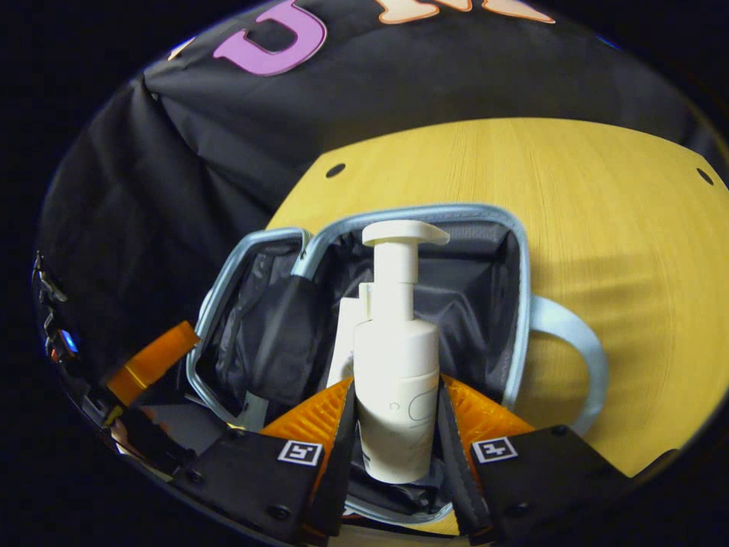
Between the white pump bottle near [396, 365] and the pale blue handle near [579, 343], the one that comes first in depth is the white pump bottle.
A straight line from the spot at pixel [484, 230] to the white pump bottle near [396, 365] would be 15 cm long.
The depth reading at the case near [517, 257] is 15 cm.
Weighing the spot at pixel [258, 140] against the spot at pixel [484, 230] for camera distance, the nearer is the spot at pixel [484, 230].
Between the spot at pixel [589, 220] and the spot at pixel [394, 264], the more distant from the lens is the spot at pixel [589, 220].
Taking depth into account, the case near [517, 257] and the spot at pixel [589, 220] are 17 cm apart.
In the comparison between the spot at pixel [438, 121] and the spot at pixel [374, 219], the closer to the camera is the spot at pixel [374, 219].
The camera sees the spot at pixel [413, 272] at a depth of 11 cm.
